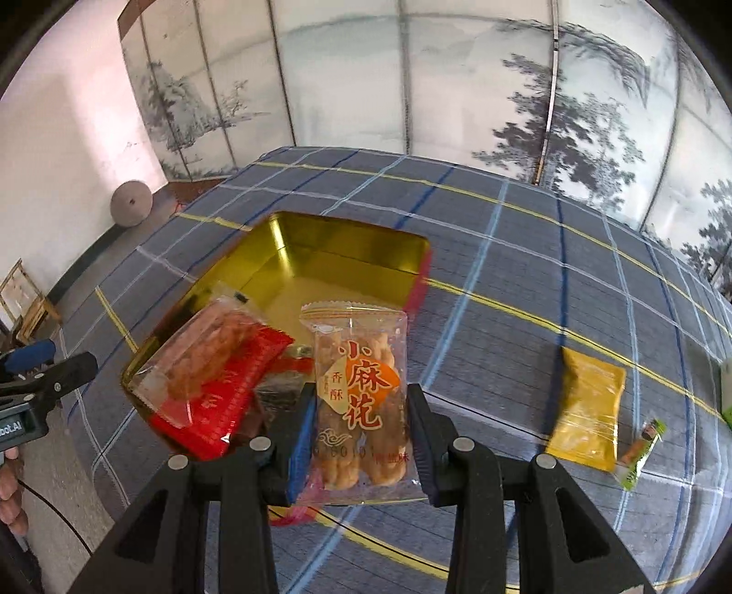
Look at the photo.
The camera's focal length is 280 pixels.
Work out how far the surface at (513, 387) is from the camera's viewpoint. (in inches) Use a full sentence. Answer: Seen from the camera, the surface at (513, 387) lies at a depth of 7.4 inches.
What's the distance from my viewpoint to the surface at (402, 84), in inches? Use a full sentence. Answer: The surface at (402, 84) appears at a camera distance of 28.4 inches.
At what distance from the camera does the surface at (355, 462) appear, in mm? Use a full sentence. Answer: The depth of the surface at (355, 462) is 91 millimetres.
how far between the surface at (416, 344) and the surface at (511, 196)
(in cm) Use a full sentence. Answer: From the surface at (416, 344) to the surface at (511, 196) it is 33.6 centimetres.
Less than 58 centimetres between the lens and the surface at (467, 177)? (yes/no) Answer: Yes
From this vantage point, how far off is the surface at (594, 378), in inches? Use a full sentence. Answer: The surface at (594, 378) has a depth from the camera of 6.4 inches.
